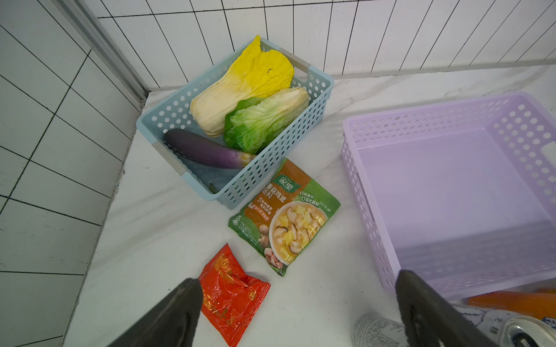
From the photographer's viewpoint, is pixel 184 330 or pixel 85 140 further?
pixel 85 140

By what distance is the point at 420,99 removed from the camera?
437 millimetres

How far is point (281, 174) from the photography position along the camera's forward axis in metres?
0.353

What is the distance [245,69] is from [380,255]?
366 millimetres

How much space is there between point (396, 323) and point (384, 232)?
8.8cm

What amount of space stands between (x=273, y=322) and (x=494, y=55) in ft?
2.522

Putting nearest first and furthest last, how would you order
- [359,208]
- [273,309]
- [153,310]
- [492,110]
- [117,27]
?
[153,310] → [273,309] → [359,208] → [492,110] → [117,27]

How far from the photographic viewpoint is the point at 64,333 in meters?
0.291

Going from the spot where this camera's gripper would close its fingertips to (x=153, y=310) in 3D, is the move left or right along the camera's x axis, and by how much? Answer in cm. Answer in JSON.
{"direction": "left", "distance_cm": 4.9}

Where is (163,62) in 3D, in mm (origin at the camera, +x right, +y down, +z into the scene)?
(-282, -239, 441)

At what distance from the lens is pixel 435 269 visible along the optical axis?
0.967 ft

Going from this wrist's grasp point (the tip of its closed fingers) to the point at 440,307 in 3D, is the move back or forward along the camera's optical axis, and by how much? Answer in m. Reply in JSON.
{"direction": "back", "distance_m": 0.026}

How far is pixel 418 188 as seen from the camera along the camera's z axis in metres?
0.348

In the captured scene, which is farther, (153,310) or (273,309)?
(273,309)

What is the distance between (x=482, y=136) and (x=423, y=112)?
17.6 cm

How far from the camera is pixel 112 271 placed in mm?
301

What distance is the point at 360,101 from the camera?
1.441ft

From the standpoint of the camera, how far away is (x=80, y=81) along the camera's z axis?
0.354 m

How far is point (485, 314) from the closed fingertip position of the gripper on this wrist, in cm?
19.9

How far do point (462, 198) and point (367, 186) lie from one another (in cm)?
20.8

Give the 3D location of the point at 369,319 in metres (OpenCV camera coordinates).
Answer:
(0.101, 0.169, 0.243)

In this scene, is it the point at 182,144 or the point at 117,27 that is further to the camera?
the point at 117,27

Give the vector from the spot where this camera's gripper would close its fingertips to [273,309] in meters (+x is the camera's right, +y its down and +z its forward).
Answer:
(-0.021, 0.130, 0.182)

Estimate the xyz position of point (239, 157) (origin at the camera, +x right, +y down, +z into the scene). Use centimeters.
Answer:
(-7.7, -2.5, 31.3)

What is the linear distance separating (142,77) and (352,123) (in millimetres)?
494

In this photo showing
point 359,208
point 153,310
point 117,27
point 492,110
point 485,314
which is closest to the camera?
point 153,310

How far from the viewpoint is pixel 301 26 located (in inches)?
16.02
